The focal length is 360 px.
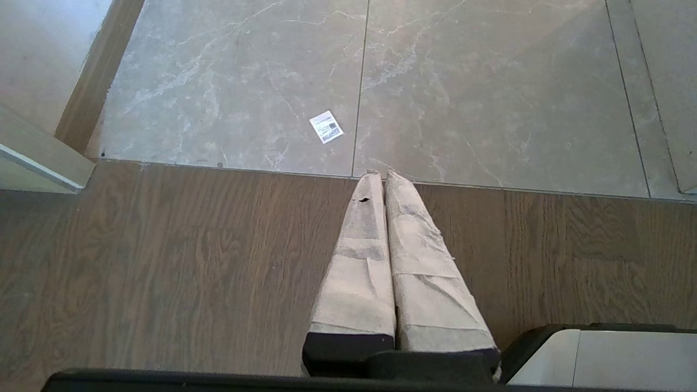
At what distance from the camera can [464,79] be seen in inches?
32.57

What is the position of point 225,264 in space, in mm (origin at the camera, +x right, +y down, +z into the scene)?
(-236, 118, 682)

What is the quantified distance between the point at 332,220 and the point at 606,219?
1.797ft

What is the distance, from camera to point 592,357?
15.38 inches

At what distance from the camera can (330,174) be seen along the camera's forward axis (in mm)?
748

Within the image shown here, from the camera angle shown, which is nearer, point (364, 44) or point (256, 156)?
point (256, 156)

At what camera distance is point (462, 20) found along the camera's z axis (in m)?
0.893

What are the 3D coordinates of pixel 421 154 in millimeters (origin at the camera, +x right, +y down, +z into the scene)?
(158, -105, 761)

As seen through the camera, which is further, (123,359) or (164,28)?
(164,28)

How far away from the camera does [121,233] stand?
709 mm

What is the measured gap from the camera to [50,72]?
27.53 inches

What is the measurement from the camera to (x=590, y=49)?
0.848m

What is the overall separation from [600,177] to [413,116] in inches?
16.16

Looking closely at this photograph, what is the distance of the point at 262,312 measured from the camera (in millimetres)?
649

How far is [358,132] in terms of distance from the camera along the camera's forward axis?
783 mm

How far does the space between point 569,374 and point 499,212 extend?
370mm

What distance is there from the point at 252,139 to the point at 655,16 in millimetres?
964

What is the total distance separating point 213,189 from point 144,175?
158 mm

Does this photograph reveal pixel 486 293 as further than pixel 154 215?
No

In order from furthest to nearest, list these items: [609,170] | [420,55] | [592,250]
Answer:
[420,55] > [609,170] > [592,250]

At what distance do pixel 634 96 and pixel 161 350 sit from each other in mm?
1122

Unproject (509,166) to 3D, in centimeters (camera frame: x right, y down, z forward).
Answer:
(34.3, -7.6, 74.4)

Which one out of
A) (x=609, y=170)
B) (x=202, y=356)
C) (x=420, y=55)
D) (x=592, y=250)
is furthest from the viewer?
(x=420, y=55)
